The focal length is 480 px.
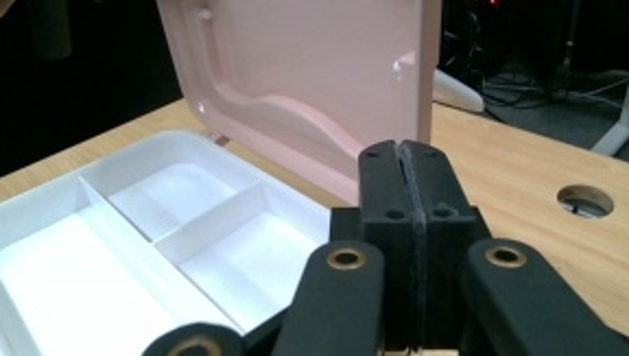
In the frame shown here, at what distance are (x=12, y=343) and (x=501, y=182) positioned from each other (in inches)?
15.93

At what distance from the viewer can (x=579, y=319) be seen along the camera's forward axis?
0.053 m

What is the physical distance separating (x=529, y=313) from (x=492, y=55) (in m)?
2.203

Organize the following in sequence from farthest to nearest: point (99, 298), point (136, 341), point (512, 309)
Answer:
point (99, 298)
point (136, 341)
point (512, 309)

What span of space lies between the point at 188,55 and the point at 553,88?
1.860 m

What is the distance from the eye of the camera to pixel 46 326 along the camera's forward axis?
260 mm

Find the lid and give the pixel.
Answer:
(302, 16)

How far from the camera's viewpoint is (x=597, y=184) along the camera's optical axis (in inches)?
17.37

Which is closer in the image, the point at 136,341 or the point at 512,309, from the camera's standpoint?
the point at 512,309

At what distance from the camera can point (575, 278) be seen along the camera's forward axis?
35.7 cm

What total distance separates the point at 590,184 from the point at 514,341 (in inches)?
18.21

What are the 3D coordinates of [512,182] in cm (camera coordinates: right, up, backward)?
(19.9, -0.5, -46.3)

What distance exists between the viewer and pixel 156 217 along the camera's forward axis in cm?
32.1

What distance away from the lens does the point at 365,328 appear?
0.182ft

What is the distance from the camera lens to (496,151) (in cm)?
50.7

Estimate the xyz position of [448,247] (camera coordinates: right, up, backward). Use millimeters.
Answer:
(22, -11, -75)

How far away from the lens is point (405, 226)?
0.076 m

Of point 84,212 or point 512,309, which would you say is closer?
point 512,309
